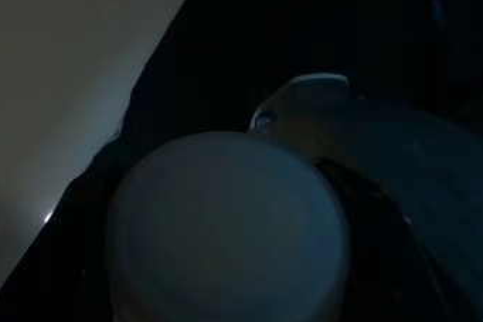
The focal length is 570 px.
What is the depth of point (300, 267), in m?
0.077
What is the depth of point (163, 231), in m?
0.081
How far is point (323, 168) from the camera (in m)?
0.098
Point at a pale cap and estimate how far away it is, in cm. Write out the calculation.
Location: (225, 254)
Edge pixels: (108, 260), (347, 260)
Apparent span = 347 - 108 = 239 px
Physical span ≈ 3.4 cm
Depth = focal length · physical span / apparent span = 570 · 3.4 / 239 = 8.1 cm
